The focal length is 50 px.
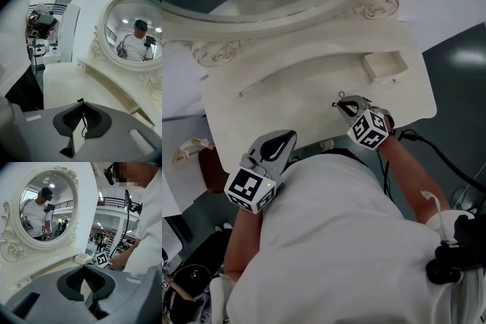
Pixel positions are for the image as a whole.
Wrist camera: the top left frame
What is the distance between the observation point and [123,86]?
0.536 feet

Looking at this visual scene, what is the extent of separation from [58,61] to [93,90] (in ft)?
3.168

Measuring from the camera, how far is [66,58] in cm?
98.4

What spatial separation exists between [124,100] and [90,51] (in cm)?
47.9

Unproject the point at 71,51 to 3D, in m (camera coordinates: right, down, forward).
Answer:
(-0.221, -0.625, 0.926)

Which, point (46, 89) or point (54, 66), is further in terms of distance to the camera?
point (54, 66)

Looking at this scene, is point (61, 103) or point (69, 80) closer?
point (61, 103)

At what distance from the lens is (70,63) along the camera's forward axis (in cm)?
54.9

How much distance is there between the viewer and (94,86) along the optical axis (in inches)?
10.97

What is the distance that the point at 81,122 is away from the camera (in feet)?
0.437

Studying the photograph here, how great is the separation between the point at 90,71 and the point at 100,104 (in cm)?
28.0

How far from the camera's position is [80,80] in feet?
1.014

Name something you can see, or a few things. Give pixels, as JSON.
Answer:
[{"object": "wire", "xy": [84, 122]}]

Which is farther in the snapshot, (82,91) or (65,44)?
(65,44)

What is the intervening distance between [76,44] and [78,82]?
0.822 metres

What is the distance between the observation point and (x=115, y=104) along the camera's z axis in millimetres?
185

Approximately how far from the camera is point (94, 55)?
381 mm

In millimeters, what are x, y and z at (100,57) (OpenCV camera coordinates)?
(153, -189, 345)
